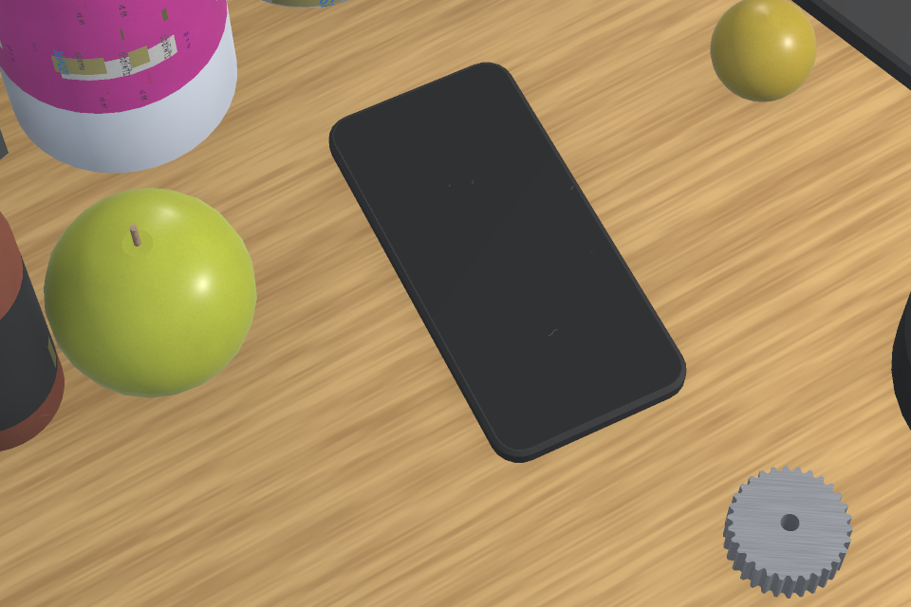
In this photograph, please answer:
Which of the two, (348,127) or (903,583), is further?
(348,127)

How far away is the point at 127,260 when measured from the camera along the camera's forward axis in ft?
2.334

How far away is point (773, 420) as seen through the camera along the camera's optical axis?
2.477 feet

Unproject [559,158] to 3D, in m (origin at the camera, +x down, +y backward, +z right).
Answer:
(-0.054, -0.799, 0.039)

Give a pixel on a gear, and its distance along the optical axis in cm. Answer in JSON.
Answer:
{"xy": [787, 531], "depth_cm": 71.7}

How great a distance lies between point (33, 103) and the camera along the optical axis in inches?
30.75

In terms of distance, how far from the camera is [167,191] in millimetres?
737

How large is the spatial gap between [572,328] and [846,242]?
0.110m

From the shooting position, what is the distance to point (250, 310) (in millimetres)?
736

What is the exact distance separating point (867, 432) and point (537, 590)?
0.131 meters

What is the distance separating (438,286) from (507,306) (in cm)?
2.6

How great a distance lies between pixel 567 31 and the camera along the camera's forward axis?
0.837 metres

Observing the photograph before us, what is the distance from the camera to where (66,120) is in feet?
2.559

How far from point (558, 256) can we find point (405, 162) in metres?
0.069

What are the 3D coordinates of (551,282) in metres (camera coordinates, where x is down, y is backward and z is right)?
(-0.008, -0.773, 0.035)

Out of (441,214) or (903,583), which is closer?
(903,583)

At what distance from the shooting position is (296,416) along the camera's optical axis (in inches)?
29.81
